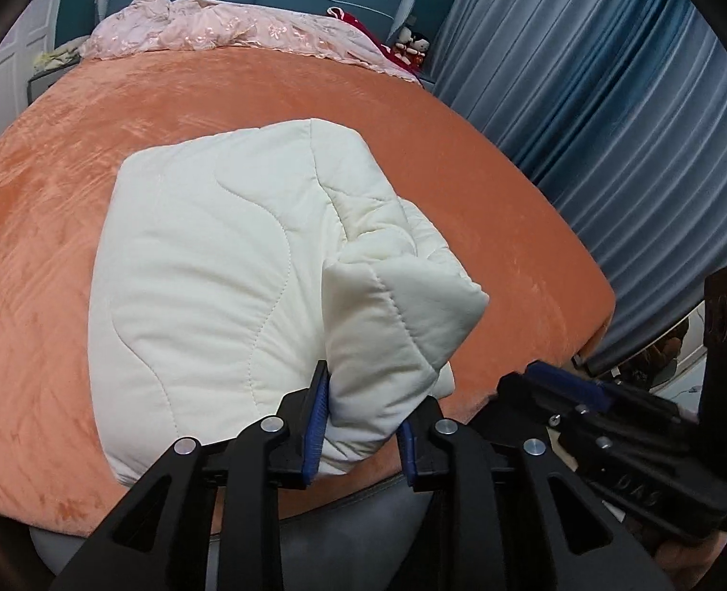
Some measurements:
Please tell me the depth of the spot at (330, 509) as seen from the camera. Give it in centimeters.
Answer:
Estimated at 19.6 centimeters.
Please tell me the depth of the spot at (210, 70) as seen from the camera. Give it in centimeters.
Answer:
Estimated at 59.2 centimeters.
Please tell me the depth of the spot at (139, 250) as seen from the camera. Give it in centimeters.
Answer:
Estimated at 13.7 centimeters.
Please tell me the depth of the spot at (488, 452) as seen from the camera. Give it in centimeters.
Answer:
Estimated at 6.8 centimeters.
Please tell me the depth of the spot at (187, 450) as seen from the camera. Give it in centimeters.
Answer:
Estimated at 6.3 centimeters.
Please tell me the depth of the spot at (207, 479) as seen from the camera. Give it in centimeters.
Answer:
Estimated at 6.1 centimeters.
